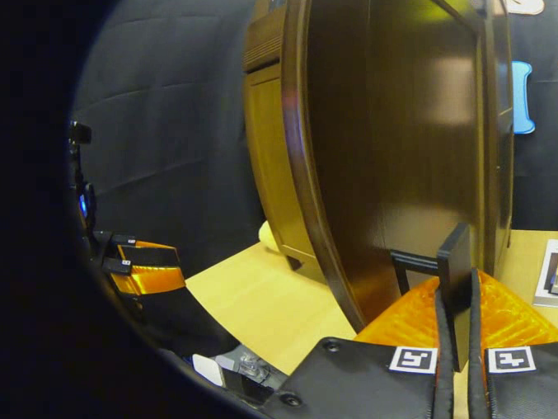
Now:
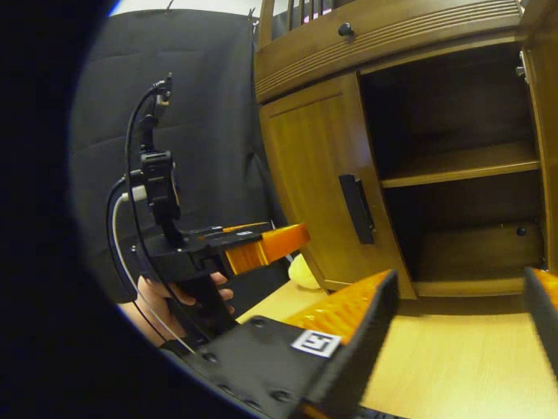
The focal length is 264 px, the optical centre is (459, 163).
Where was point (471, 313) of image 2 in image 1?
hidden
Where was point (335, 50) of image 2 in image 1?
hidden
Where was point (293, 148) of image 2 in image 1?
[265, 116]
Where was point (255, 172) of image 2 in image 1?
[251, 134]
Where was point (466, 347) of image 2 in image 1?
hidden
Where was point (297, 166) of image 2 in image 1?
[267, 134]
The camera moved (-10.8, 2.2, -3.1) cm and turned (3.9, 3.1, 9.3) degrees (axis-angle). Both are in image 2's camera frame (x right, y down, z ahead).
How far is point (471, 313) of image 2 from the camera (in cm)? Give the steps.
Same point in image 1: hidden, so can't triangulate
Depth ≈ 50.6 cm
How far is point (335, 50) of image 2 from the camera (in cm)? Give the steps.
Same point in image 1: hidden, so can't triangulate
Depth ≈ 37.7 cm
